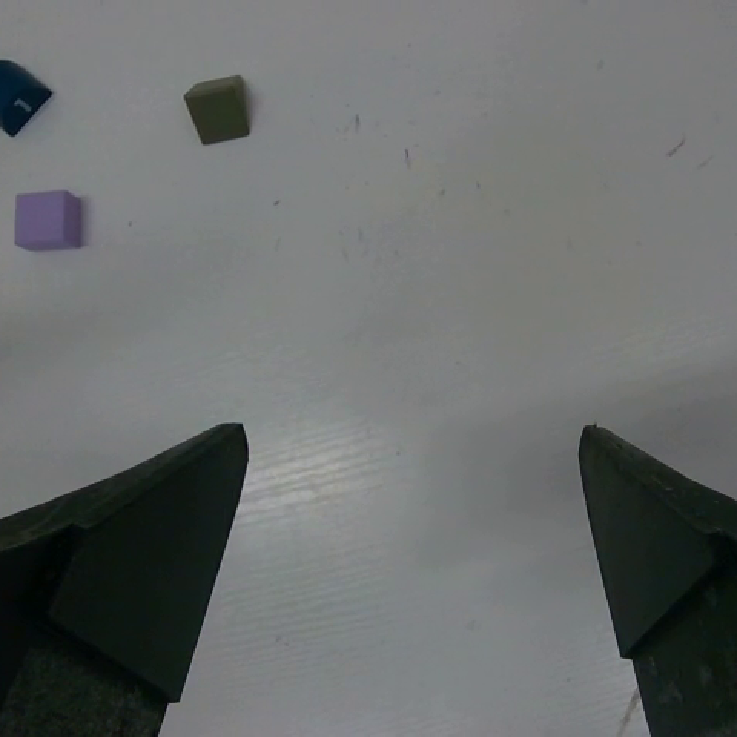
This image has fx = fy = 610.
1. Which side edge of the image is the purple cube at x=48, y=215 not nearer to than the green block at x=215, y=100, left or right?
Right
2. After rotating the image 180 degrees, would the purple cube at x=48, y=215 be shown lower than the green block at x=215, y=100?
No
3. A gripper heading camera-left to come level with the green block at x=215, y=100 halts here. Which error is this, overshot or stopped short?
Stopped short
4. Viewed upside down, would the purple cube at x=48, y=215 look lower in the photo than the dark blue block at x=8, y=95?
No
